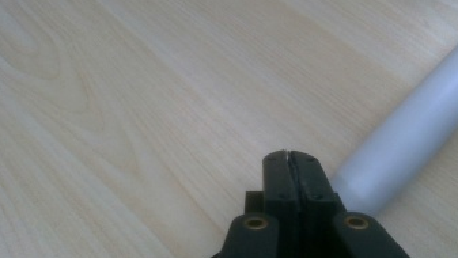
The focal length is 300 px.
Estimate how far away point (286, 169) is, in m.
0.090
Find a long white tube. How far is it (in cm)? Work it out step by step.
Pixel: (401, 144)
Edges: (416, 87), (457, 125)
Size in pixels = sqrt((457 - 416)^2 + (125 - 87)^2) = 56 px
Physical size ≈ 2.4 cm
Depth = focal length * physical size / size in pixels = 300 * 2.4 / 56 = 12.9 cm
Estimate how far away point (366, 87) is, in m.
0.153
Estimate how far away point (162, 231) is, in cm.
12.3
